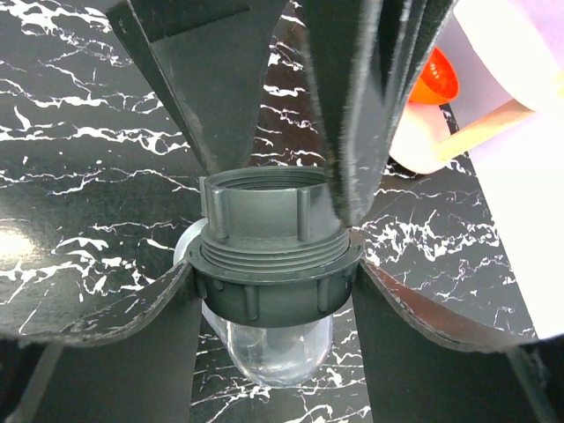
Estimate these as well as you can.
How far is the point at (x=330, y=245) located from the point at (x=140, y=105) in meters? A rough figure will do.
0.31
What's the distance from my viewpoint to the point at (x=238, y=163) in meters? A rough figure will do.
0.15
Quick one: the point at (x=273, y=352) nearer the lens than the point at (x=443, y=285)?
Yes.
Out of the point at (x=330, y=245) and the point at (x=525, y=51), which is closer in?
point at (x=330, y=245)
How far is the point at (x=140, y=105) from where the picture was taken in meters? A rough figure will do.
0.35
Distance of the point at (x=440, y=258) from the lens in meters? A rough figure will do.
0.50
